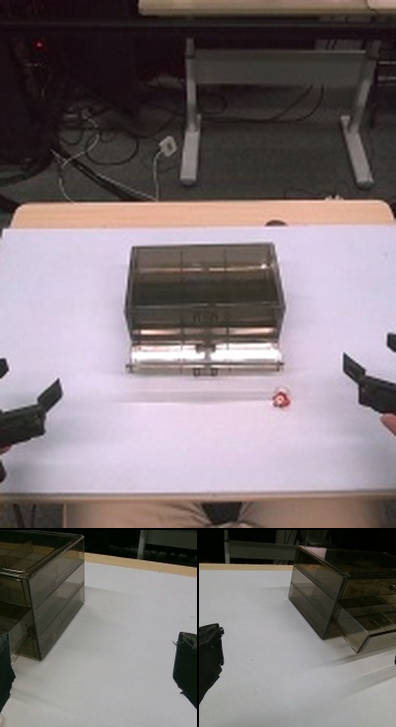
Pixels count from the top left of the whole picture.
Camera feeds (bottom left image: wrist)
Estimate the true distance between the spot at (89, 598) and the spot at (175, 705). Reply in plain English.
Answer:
A string stretched from the spot at (89, 598) to the spot at (175, 705) would measure 0.205 meters.
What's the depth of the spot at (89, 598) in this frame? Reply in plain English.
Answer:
Measured from the camera, the spot at (89, 598) is 0.370 meters away.
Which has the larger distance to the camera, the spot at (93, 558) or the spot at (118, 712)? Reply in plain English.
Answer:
Of the spot at (93, 558) and the spot at (118, 712), the one with the larger depth is the spot at (93, 558).
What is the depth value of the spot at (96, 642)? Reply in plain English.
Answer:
In camera coordinates, the spot at (96, 642) has a depth of 0.293 meters.
